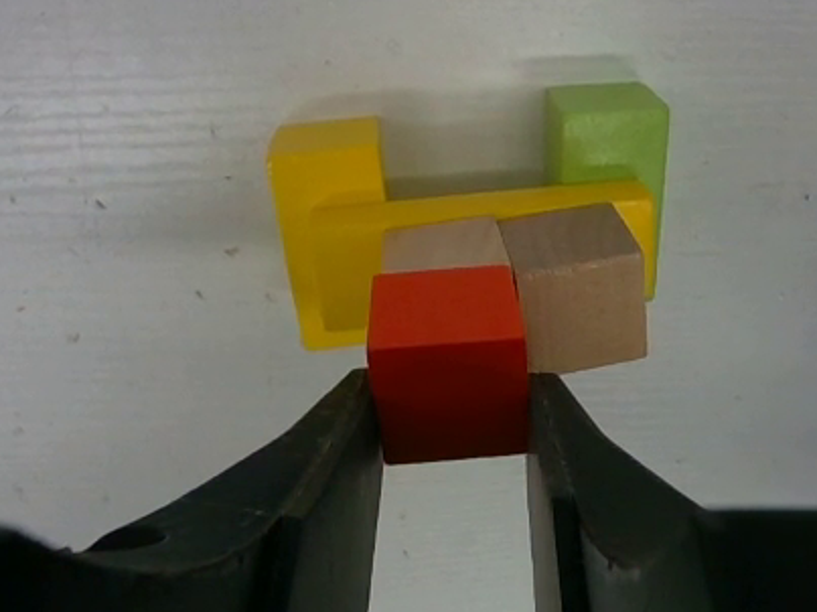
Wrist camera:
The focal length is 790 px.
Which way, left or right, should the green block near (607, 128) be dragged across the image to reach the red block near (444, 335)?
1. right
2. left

2

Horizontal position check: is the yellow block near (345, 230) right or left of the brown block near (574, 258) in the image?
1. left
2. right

1

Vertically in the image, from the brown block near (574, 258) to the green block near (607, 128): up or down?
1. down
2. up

2

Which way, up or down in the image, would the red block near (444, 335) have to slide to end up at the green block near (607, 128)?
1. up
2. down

1

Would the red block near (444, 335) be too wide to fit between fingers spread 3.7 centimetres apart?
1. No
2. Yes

1

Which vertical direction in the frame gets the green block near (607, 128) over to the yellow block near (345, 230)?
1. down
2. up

1

